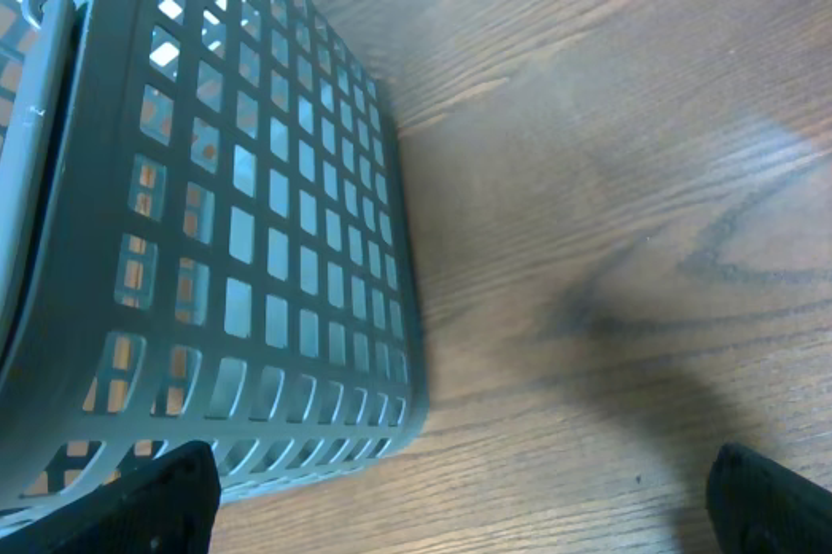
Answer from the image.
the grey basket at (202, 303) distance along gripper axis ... 106 mm
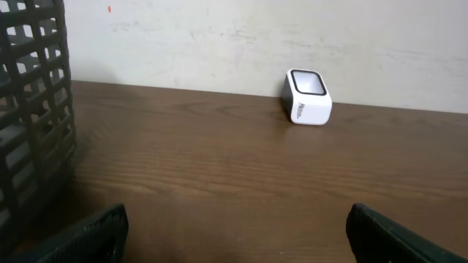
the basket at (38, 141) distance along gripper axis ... 126 mm
